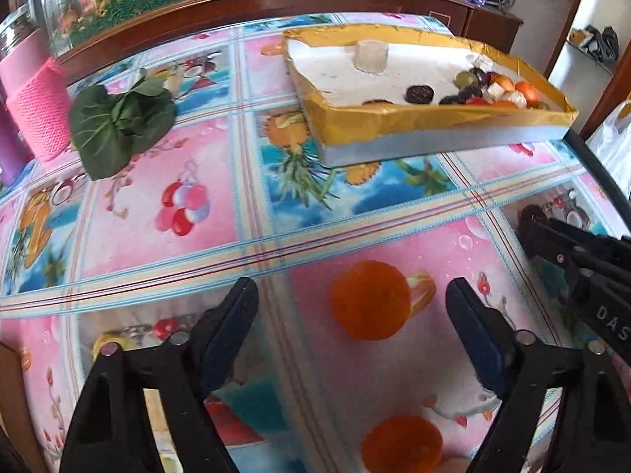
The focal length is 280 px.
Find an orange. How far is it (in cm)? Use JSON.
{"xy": [370, 299], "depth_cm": 10.4}
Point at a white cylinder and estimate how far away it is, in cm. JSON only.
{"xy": [370, 58], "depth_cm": 26.0}
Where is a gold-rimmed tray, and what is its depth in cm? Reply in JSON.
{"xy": [425, 118], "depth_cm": 15.9}
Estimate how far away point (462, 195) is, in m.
0.179
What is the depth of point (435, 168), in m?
0.193
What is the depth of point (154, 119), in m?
0.190
